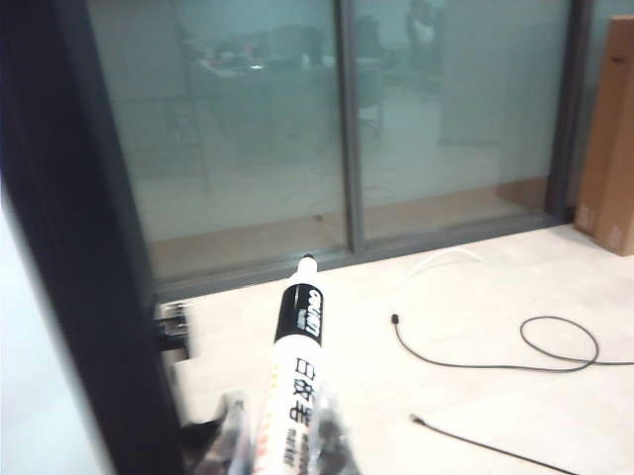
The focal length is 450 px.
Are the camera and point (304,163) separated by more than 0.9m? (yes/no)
yes

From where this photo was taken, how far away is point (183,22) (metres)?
1.52

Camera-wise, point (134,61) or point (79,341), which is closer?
point (79,341)

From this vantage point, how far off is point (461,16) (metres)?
1.77

